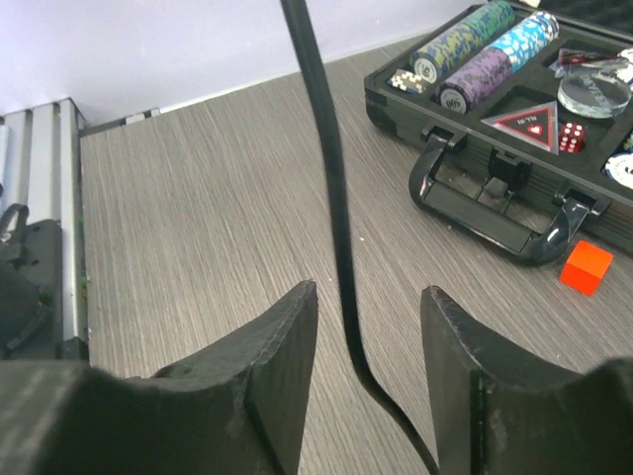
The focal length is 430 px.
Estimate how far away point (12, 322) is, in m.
0.290
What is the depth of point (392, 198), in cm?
37.9
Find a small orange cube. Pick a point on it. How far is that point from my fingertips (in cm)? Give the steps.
Where the fingertips would meet: at (366, 294), depth ≈ 14.9 cm
Small orange cube: at (588, 261), depth ≈ 29.9 cm
Ahead = object depth - fingertip depth = 29.9 - 14.9 = 15.0 cm
Right of the fingertips ≈ 15.3 cm
Down from the fingertips ≈ -0.5 cm
Straight-line distance = √(ahead² + right² + down²) = √(15.0² + 15.3² + (-0.5)²) = 21.4 cm
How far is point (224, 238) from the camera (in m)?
0.362
